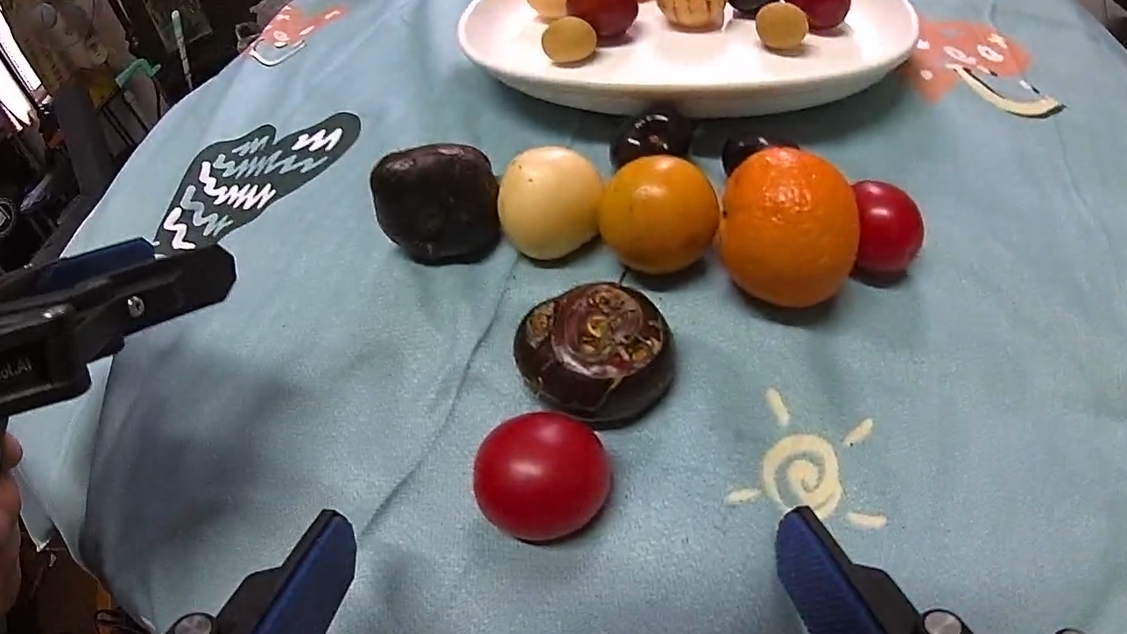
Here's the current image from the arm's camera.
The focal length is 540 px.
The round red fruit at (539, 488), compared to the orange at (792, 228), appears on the left side in the image.
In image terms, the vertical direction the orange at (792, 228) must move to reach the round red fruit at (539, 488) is down.
